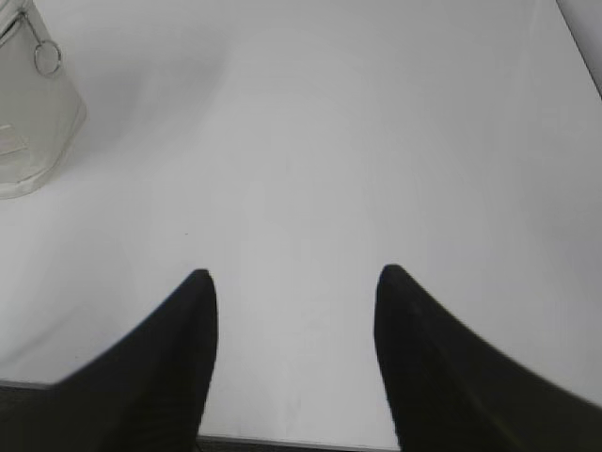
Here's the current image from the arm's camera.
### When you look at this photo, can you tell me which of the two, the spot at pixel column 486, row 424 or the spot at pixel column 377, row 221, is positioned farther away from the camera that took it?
I think the spot at pixel column 377, row 221.

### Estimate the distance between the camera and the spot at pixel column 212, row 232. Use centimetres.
39.5 centimetres or so.

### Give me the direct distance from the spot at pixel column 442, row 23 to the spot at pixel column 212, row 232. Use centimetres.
Roughly 37.4 centimetres.

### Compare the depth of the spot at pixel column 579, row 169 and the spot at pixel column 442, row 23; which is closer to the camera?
That's the spot at pixel column 579, row 169.

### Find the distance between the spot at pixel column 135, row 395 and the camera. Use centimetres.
Roughly 6.8 centimetres.

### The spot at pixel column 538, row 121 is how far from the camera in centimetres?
It's roughly 46.0 centimetres from the lens.

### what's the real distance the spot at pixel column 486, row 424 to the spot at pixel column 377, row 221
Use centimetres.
The distance is about 34.2 centimetres.

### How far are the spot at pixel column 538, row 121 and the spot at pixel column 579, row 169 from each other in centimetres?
About 6.3 centimetres, straight-line.

